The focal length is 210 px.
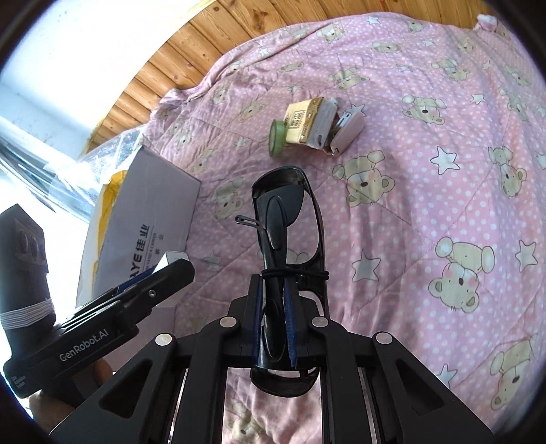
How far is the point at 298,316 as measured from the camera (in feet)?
0.271

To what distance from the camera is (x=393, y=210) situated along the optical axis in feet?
0.533

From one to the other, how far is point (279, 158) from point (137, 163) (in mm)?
188

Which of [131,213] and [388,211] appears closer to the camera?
[388,211]

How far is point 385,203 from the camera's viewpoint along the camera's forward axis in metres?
0.169

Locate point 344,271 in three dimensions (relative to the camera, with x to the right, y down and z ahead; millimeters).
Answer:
(63, 38, 170)

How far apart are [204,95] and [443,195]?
0.579 metres

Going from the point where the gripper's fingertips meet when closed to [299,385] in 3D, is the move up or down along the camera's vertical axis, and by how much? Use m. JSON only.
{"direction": "down", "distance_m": 0.047}

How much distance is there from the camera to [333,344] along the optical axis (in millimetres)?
66

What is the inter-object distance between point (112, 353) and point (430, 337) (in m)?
0.330

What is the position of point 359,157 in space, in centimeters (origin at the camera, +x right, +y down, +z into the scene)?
(9.3, -7.1, 19.8)

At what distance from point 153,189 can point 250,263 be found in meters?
0.167

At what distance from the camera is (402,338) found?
0.123 meters

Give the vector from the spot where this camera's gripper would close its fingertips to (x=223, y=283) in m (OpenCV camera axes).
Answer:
(-0.056, 0.030, 0.107)

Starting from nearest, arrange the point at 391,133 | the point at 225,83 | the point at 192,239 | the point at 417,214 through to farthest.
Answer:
the point at 417,214, the point at 391,133, the point at 192,239, the point at 225,83

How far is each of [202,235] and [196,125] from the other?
27.9 centimetres

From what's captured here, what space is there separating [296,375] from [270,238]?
3.21 inches

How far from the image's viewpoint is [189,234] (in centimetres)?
30.1

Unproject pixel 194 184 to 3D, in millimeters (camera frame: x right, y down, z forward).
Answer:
(-121, -67, 317)

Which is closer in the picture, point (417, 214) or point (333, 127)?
point (417, 214)

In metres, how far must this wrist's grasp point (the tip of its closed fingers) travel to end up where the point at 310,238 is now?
0.083

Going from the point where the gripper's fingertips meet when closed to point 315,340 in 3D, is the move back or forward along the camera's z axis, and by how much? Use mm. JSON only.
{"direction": "back", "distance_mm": 56}

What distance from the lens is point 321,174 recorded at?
217 mm

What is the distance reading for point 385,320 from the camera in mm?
137

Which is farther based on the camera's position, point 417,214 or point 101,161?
point 101,161

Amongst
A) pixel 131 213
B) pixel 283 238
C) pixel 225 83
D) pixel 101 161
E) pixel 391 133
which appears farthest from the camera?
pixel 101 161

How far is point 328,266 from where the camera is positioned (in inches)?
7.07
